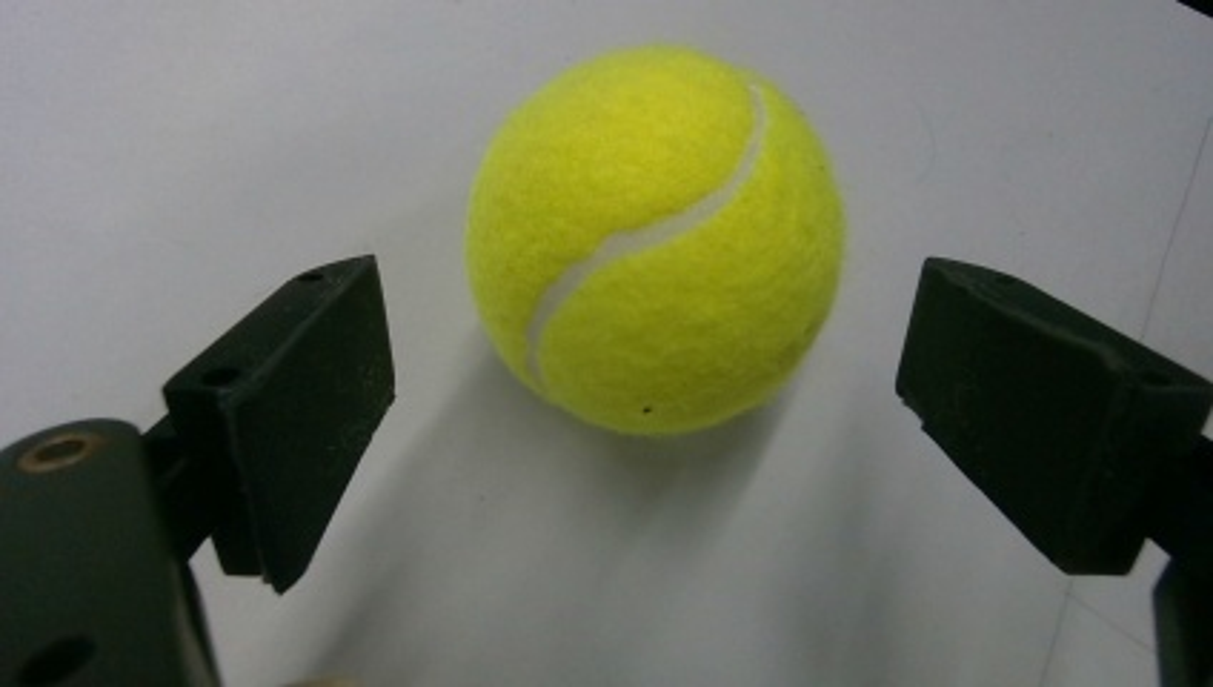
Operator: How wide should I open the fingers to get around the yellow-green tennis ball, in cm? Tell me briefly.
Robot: The yellow-green tennis ball is approximately 5.9 centimetres in width.
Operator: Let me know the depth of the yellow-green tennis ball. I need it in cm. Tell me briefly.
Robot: The estimated depth of the yellow-green tennis ball from the camera is 8.4 centimetres.
